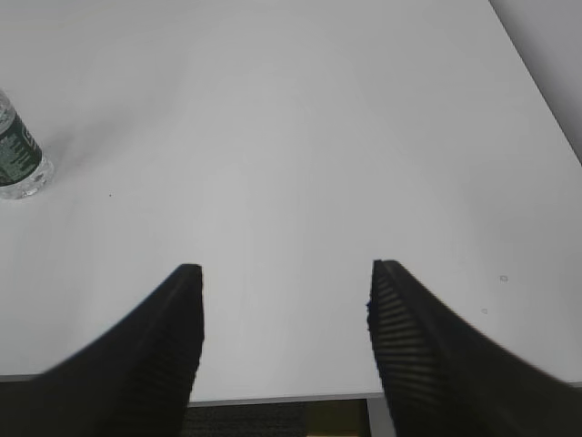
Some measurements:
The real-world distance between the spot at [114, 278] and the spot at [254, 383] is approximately 6 inches.
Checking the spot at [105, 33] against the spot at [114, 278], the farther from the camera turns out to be the spot at [105, 33].
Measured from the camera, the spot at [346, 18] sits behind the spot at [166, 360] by 21 inches.
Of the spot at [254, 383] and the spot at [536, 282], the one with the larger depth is the spot at [536, 282].
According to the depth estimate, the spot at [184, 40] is 23 inches from the camera.
